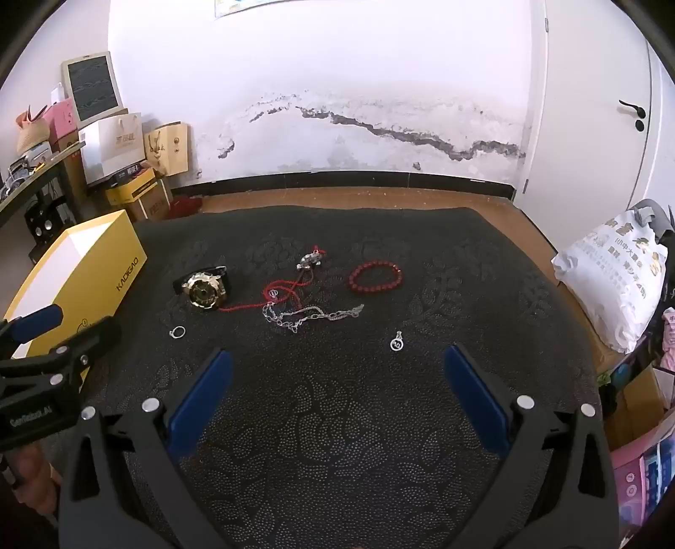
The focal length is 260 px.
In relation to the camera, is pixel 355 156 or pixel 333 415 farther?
pixel 355 156

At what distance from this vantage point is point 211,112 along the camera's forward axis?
3.975 ft

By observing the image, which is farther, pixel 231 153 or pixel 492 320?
pixel 231 153

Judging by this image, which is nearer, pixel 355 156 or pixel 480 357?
pixel 480 357

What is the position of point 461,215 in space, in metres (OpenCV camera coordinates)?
(0.241, -0.121, 0.459)

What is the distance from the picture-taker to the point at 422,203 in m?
1.417

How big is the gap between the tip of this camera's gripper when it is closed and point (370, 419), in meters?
0.117

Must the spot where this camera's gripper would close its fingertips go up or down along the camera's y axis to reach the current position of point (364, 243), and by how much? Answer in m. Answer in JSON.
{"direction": "up", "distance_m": 0.086}

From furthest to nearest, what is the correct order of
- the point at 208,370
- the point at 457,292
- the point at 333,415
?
the point at 457,292, the point at 333,415, the point at 208,370

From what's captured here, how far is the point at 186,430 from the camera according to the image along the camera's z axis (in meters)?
0.063

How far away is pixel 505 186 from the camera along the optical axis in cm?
148.0

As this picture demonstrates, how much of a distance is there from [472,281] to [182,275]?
0.424 metres

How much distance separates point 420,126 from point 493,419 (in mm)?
1614

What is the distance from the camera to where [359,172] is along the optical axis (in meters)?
1.513

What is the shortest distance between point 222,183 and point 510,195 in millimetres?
2045

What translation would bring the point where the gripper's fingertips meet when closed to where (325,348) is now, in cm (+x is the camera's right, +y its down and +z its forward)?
(-1.6, 3.7, 12.9)

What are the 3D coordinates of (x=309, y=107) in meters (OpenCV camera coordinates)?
(-0.174, -0.969, 1.243)

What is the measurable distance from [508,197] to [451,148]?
1.976 feet

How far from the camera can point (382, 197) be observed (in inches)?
57.65

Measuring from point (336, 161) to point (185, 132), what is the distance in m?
1.003

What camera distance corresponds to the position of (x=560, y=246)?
3.444 ft

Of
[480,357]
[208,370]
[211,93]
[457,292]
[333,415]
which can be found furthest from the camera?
[211,93]

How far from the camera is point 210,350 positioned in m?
0.253

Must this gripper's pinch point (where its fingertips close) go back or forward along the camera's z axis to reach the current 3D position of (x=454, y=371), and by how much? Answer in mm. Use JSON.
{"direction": "back", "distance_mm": 31}

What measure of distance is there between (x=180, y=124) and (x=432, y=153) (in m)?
1.595

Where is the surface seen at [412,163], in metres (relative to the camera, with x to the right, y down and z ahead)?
(0.460, -0.708, 1.463)

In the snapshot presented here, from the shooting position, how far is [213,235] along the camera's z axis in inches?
16.50
